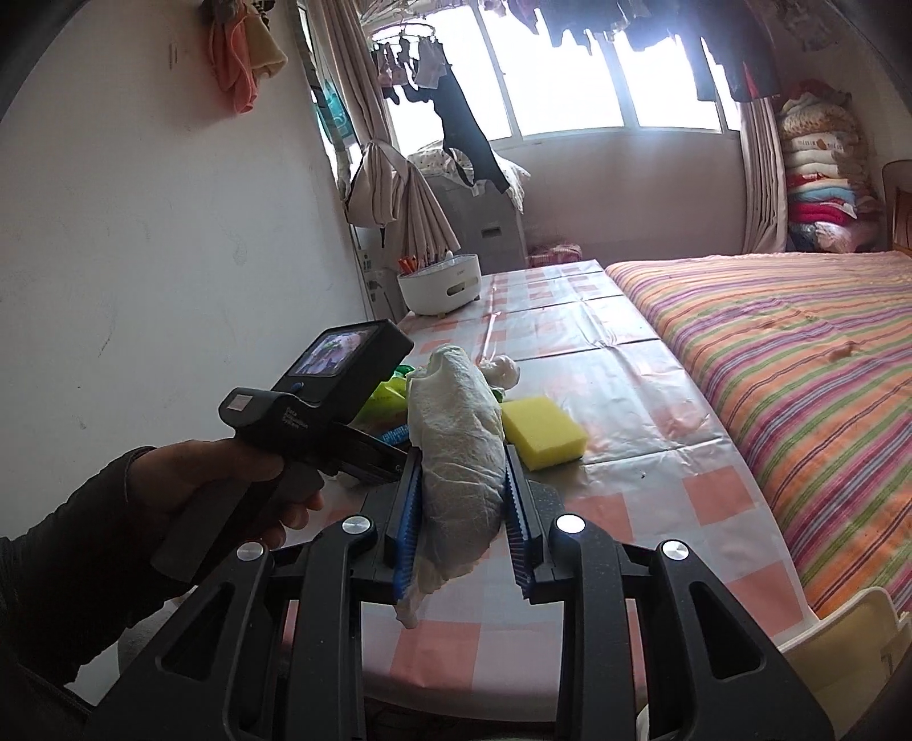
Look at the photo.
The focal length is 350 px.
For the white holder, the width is 11.8 cm.
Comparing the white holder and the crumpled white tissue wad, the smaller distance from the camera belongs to the crumpled white tissue wad.
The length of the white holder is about 20.3 cm.
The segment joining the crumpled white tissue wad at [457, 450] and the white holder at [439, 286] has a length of 73.5 cm.
